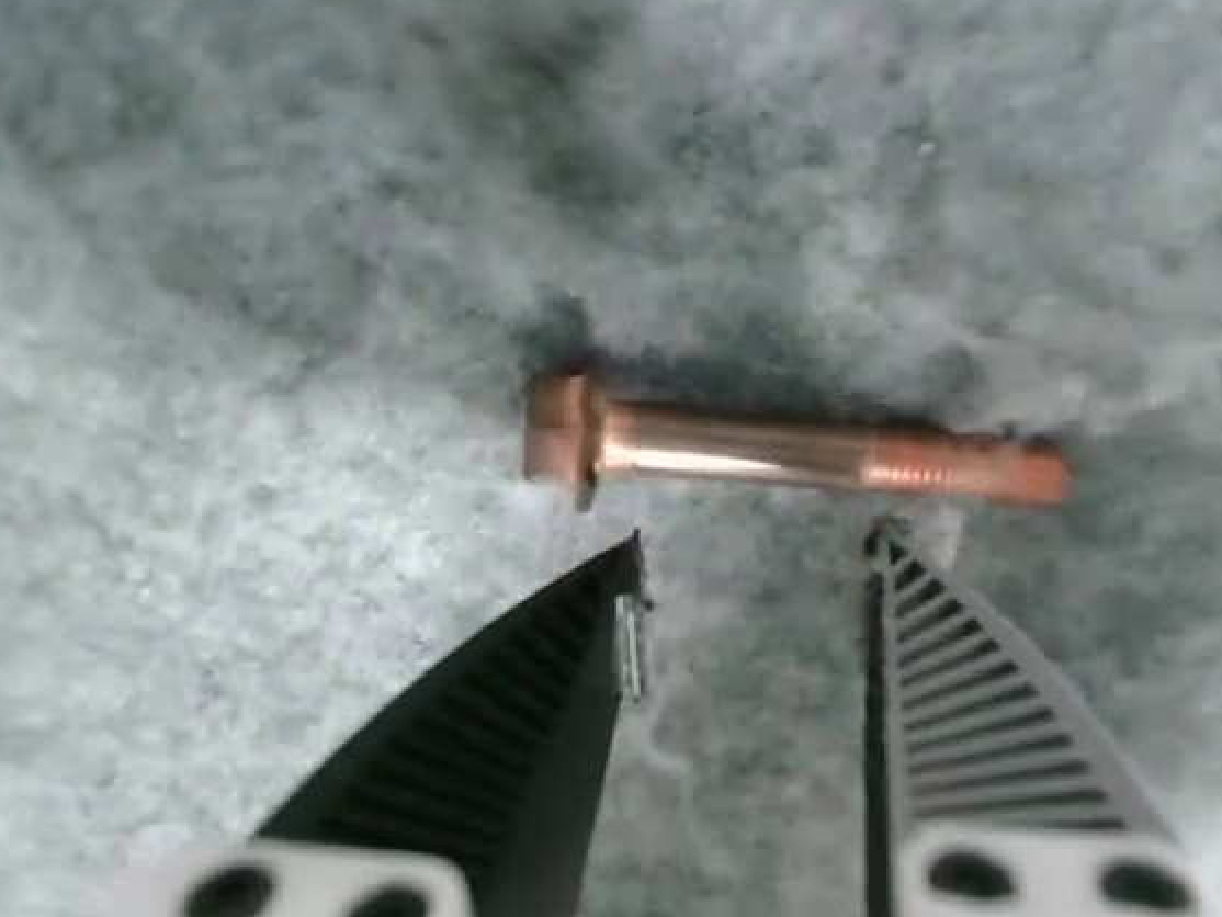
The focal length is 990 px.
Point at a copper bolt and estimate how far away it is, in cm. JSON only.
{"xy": [797, 453], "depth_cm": 13.2}
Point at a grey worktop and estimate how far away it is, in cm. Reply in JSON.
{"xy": [240, 231], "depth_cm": 12.5}
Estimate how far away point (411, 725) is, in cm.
9.8
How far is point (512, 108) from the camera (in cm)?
12.1
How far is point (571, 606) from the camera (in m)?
0.120
